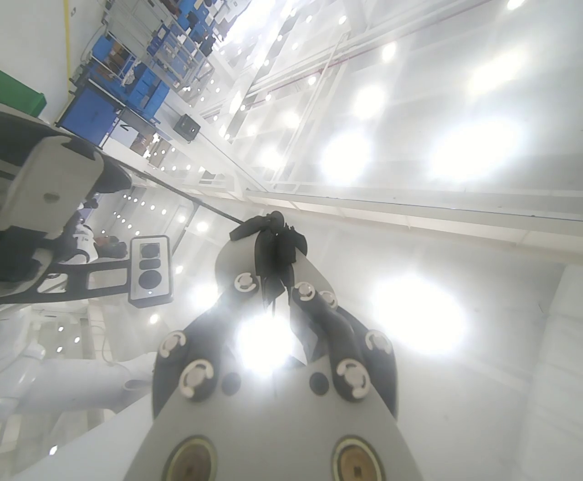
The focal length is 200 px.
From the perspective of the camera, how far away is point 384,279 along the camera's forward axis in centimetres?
226.9

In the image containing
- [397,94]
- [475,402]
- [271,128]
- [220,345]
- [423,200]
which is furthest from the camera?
[271,128]

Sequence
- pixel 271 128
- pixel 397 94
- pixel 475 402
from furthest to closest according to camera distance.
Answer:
pixel 271 128 > pixel 397 94 > pixel 475 402

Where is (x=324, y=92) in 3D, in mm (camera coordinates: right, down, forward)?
(877, -2907, 4042)

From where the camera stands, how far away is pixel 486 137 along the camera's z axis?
198.6 cm

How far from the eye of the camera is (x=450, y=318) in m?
1.713

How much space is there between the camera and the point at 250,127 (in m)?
5.437

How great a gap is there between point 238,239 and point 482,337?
2316 mm

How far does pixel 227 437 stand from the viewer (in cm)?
5.5

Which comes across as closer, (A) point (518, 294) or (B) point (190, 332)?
(B) point (190, 332)

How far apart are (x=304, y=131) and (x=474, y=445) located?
173.63 inches

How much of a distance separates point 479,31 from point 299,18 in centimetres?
451.0

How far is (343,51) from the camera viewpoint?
4221 mm

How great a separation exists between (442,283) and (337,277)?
1.059 meters

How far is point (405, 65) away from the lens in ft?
10.858

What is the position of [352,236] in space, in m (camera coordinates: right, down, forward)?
(0.981, -0.038, 2.750)

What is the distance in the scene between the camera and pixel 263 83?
5.515 metres

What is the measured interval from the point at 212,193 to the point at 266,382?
5505mm

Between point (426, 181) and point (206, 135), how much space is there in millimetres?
3431

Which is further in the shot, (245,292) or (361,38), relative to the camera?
(361,38)

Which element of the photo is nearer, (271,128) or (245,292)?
(245,292)

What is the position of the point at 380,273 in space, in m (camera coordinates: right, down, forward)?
(1.156, 0.398, 2.344)

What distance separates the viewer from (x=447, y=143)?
2.332m
